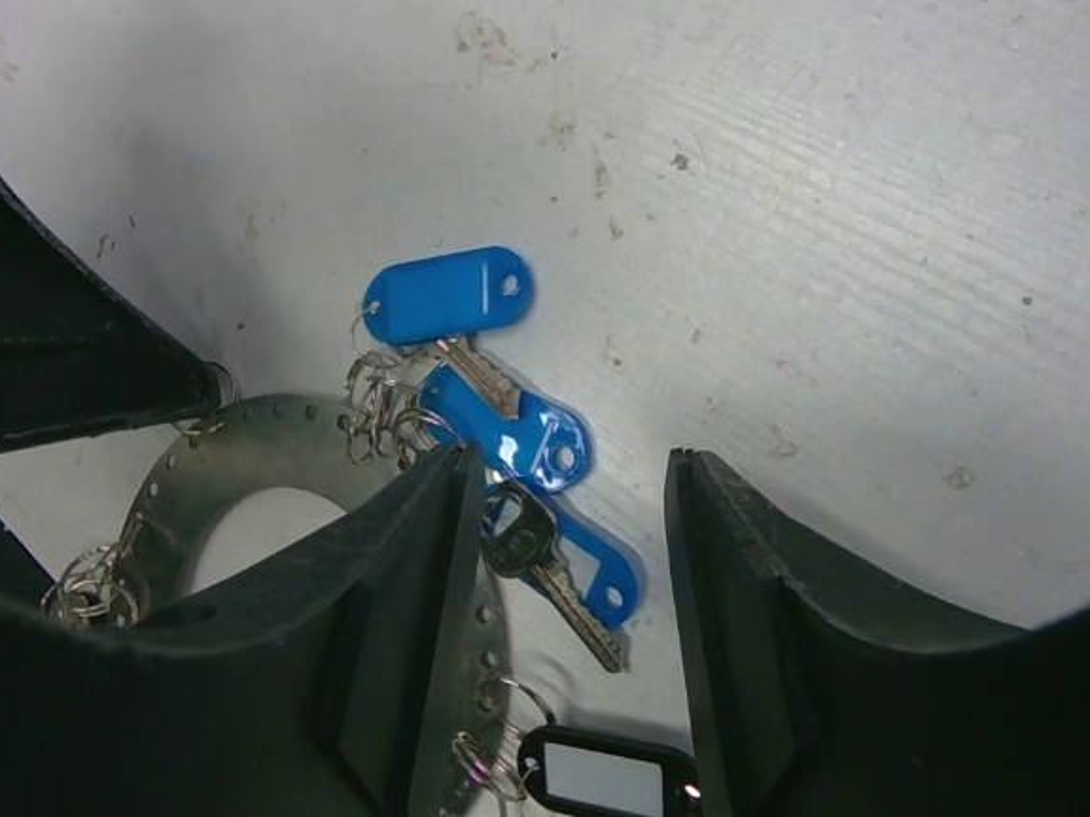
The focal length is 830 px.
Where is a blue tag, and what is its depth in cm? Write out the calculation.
Pixel: (451, 295)
Opposite edges: (440, 257), (455, 335)
Span in pixels = sqrt((455 - 440)^2 + (335 - 257)^2) = 79 px
Physical span: about 2.1 cm
Depth = focal length * physical span / span in pixels = 830 * 2.1 / 79 = 22.1 cm
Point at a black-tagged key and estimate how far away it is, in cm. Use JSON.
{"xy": [597, 774], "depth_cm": 19.2}
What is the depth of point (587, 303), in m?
0.20
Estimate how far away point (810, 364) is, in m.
0.18
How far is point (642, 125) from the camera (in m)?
0.20
